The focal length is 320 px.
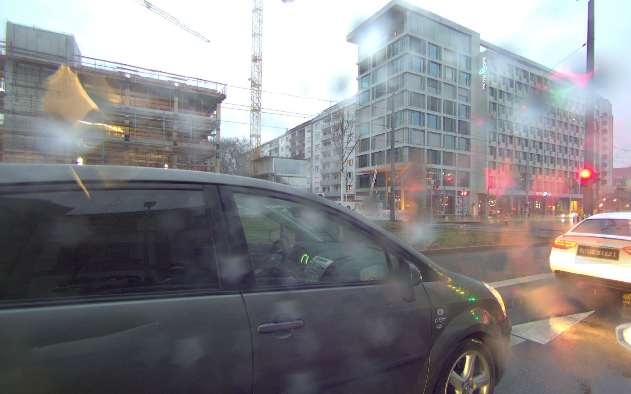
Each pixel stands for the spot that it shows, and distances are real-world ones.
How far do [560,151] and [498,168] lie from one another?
2554cm

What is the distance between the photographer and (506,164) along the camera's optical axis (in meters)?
67.8

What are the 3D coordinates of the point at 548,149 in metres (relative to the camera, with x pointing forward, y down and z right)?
(74.93, -11.17, 53.36)

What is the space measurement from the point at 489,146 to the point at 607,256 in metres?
67.1

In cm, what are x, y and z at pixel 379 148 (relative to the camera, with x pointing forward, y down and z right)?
(6087, -923, 1159)

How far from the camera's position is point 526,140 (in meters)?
70.5

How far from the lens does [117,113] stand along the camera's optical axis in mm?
40295

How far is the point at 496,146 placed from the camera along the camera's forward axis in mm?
65997

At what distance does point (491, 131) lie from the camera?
213ft

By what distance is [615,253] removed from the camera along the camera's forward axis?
4964mm

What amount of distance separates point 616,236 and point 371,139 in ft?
194

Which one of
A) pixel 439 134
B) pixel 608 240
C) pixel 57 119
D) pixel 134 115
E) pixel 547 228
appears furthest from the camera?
pixel 439 134

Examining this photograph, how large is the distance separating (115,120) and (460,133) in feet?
190

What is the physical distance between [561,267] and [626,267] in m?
0.84

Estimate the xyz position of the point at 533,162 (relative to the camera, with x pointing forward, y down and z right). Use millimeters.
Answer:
(71970, -7970, 47960)

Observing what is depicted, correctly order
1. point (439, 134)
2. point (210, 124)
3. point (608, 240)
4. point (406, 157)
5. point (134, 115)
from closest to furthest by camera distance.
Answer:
point (608, 240) < point (134, 115) < point (210, 124) < point (406, 157) < point (439, 134)

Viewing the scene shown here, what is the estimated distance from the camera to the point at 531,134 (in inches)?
2806

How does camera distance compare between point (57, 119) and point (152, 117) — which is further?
point (152, 117)

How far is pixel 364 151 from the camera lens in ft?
212

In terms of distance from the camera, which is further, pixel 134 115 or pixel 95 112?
pixel 134 115

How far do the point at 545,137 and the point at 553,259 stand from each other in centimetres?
8571

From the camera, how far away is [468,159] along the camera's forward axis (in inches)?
2508

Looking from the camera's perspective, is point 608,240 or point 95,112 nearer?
point 608,240
